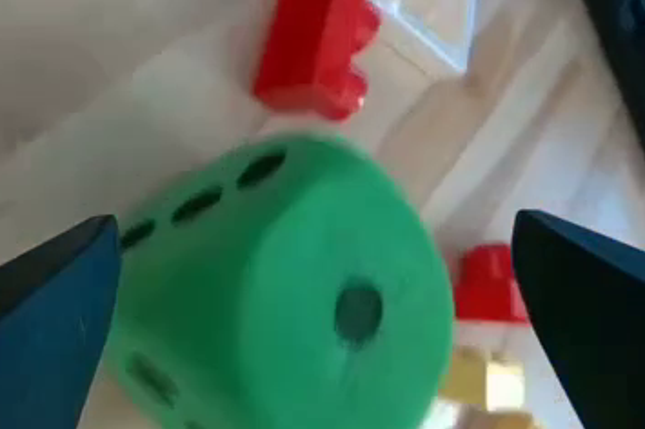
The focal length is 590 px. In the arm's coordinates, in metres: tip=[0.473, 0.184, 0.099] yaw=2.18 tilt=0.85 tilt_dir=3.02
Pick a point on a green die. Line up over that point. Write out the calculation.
Green die: at (297, 275)
Where the gripper would land: (237, 254)
Offset right in the picture: about 0.016 m
Offset up in the picture: about -0.005 m
Picture right, in the arm's axes = (cos(yaw), sin(yaw)) = (cos(2.18), sin(2.18)) = (-0.572, 0.820)
Picture up, in the arm's axes = (-sin(yaw), cos(yaw)) = (-0.820, -0.572)
Move = offset right * picture right + offset up * picture up = 0.016 * (-0.572, 0.820) + (-0.005) * (-0.820, -0.572) = (-0.005, 0.016) m
New position = tip + move = (0.473, 0.184) + (-0.005, 0.016) = (0.468, 0.200) m
Distance to move = sqrt((-0.005)^2 + 0.016^2) = 0.017 m
Already lined up (within 0.02 m)? 0.017 < 0.02, so yes
